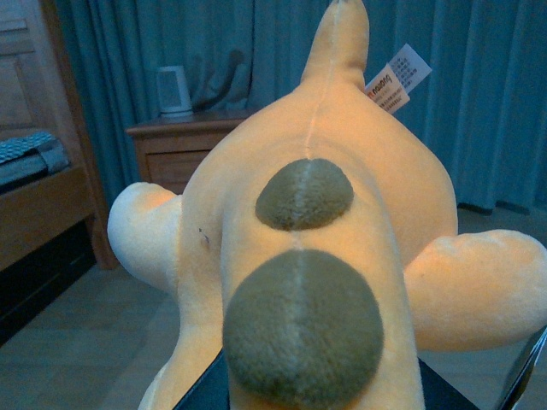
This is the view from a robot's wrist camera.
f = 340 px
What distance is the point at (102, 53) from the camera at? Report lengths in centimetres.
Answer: Judging by eye, the point at (102, 53) is 112.0 cm from the camera.
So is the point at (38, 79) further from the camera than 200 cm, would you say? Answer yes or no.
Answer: no
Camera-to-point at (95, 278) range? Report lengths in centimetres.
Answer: The point at (95, 278) sits 124.4 cm from the camera.
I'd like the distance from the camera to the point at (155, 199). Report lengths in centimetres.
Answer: The distance between the lens and the point at (155, 199) is 15.5 cm.
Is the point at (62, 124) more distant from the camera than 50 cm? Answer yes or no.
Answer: yes
